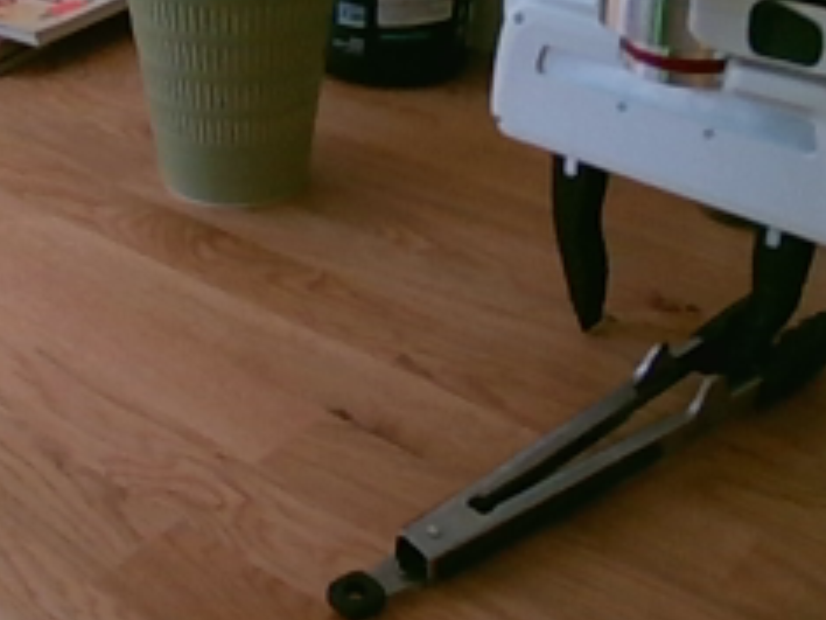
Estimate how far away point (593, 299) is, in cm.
69.8
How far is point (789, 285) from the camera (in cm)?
62.1
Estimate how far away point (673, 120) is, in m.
0.608
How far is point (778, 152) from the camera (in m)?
0.575
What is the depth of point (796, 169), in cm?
57.2
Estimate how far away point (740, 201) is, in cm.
59.8
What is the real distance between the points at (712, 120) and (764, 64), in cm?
4.4
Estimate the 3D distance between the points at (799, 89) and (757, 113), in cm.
3.3
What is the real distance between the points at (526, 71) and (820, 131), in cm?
15.0
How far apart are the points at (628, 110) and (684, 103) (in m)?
0.028
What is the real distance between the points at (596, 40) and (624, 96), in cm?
2.8
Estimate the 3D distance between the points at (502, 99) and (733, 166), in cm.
12.7
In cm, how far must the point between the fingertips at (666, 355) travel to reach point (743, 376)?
5.1
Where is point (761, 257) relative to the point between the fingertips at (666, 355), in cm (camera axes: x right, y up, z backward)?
2.1, 4.6, 7.6
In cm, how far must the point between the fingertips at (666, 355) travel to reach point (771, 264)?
9.3
